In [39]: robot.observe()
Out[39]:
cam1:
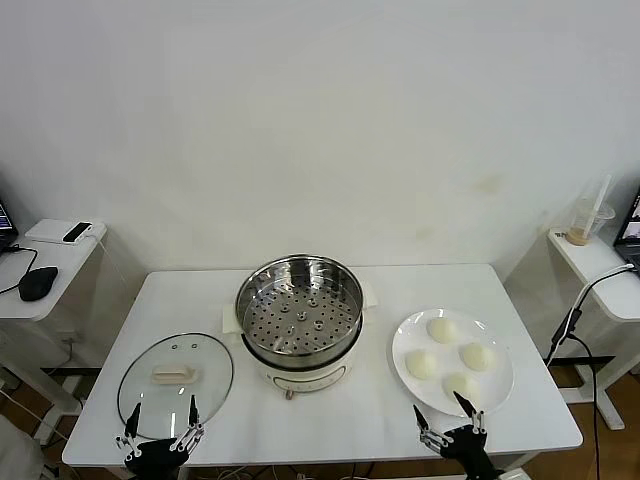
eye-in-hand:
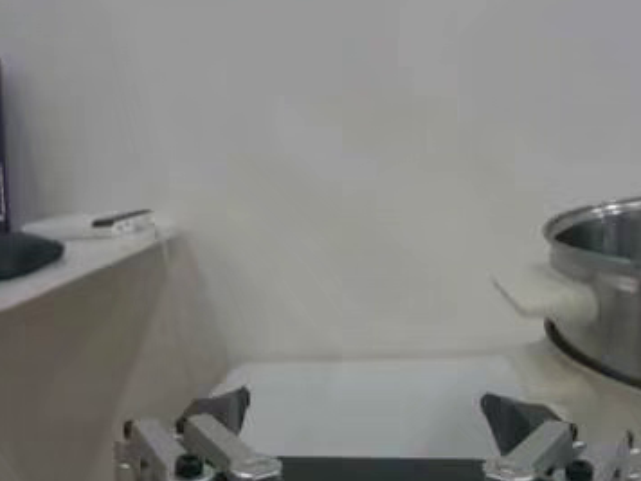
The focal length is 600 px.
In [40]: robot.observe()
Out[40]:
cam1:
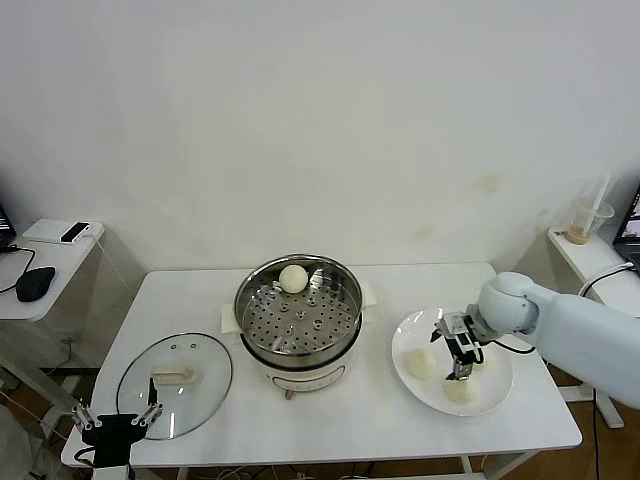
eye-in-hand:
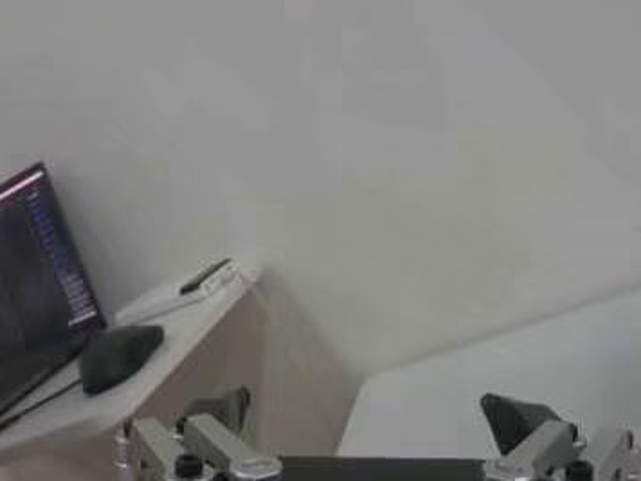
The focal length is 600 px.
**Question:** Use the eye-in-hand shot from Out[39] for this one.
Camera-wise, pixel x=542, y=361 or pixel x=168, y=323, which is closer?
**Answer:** pixel x=542, y=361

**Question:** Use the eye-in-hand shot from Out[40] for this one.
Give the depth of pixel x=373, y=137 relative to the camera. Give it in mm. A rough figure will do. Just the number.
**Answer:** 729

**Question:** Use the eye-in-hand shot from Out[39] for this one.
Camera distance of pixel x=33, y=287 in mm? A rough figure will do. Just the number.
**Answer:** 587

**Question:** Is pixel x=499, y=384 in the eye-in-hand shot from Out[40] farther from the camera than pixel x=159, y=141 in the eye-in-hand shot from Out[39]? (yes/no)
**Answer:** No.

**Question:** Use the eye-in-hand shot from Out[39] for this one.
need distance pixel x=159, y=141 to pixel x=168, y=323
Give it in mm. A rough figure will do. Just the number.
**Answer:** 262

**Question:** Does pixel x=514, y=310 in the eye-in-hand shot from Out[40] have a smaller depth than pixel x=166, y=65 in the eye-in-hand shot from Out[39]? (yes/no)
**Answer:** Yes.

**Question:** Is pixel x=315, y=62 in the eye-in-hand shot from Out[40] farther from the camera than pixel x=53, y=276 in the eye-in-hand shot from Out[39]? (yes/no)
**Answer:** Yes.

